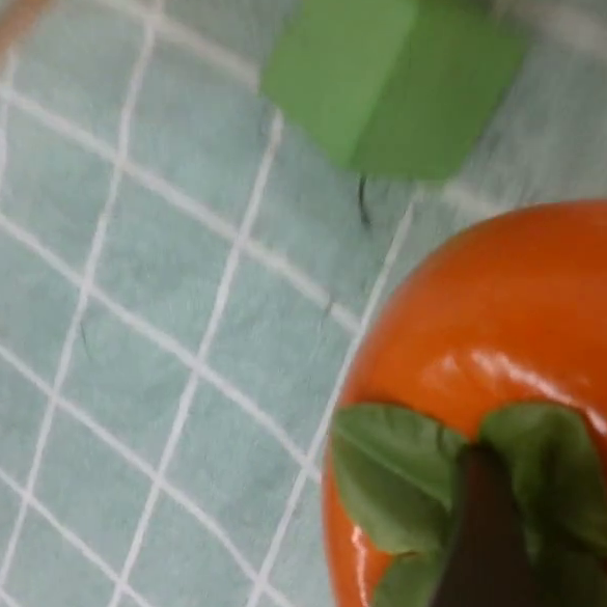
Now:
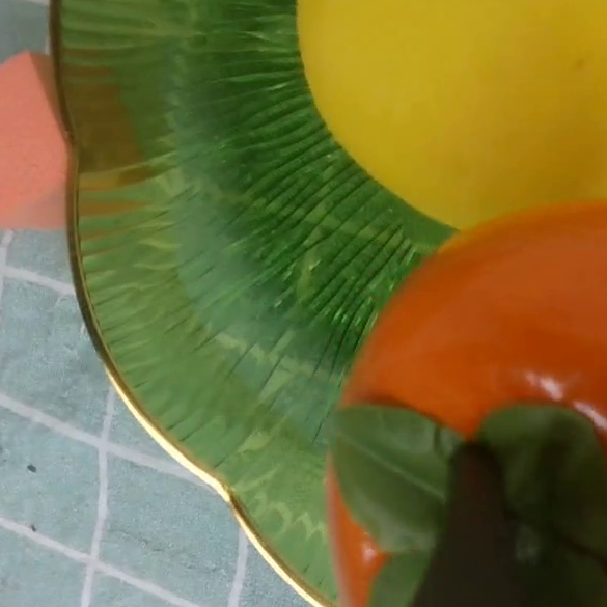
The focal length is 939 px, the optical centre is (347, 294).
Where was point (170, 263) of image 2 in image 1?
out of view
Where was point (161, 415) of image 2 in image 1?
out of view
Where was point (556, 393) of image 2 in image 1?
moved
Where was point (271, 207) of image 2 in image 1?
out of view
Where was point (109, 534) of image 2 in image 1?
out of view
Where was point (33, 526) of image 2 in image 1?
out of view
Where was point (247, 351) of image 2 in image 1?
out of view
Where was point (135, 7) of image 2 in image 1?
out of view
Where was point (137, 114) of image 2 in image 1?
out of view
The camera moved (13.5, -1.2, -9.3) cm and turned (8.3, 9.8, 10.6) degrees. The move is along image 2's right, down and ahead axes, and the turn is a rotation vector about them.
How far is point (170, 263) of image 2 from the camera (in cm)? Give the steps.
Match in image 1: out of view, so can't triangulate
Estimated depth ≈ 24.6 cm
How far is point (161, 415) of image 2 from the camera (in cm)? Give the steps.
Match in image 1: out of view, so can't triangulate
Estimated depth ≈ 23.2 cm
